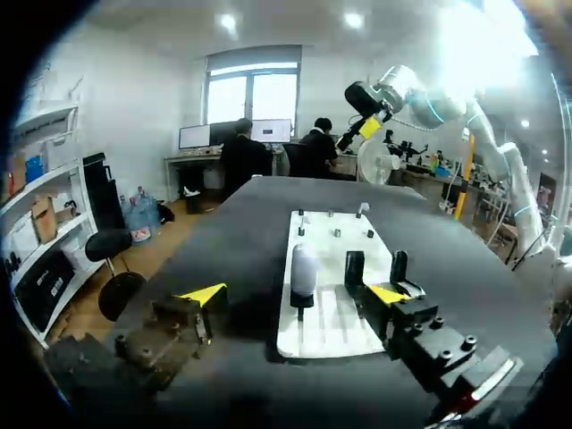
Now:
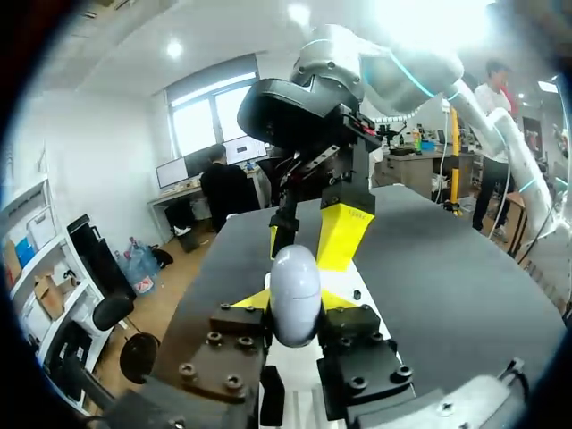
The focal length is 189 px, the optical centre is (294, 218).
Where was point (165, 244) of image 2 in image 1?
[170, 203]
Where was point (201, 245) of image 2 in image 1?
[205, 211]
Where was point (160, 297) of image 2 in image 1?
[154, 248]
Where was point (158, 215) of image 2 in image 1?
[170, 174]
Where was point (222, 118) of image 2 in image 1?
[254, 98]
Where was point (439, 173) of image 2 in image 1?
[446, 198]
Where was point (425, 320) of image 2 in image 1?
[424, 266]
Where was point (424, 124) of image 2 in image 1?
[443, 152]
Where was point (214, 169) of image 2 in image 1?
[239, 141]
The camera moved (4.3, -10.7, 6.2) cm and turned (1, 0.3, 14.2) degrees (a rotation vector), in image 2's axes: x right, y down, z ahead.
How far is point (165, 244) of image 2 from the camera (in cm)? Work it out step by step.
In image 1: (170, 203)
Lens distortion: too large to triangulate
Depth ≈ 241.1 cm
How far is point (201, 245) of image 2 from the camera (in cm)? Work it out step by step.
In image 1: (205, 211)
Lens distortion: too large to triangulate
Depth ≈ 219.1 cm
